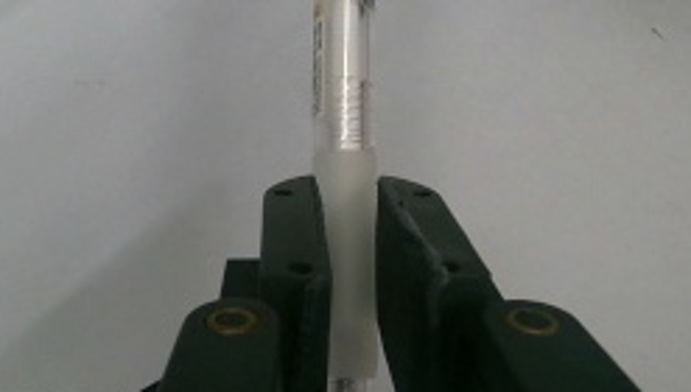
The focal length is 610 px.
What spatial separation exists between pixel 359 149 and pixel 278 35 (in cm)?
8.2

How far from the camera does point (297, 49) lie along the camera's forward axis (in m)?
0.171

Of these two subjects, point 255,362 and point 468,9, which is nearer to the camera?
point 255,362

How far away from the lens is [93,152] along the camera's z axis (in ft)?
0.489

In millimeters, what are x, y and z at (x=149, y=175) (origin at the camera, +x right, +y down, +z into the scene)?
(-50, -5, 151)

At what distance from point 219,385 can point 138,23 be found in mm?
128

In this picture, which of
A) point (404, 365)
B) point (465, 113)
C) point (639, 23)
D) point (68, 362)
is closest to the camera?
point (404, 365)

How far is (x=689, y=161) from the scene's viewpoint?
19.1 cm

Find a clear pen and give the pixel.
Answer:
[339,99]

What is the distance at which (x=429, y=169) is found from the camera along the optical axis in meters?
0.169

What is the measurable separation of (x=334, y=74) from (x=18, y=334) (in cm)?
9.5

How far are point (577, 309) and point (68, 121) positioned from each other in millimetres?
143

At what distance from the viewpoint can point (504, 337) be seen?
0.236 ft

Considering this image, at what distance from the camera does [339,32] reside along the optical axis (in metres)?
0.101

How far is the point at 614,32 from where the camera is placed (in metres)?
0.199

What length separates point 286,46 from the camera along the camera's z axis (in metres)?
0.171

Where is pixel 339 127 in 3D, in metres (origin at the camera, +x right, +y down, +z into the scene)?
(-0.001, -0.011, 0.100)
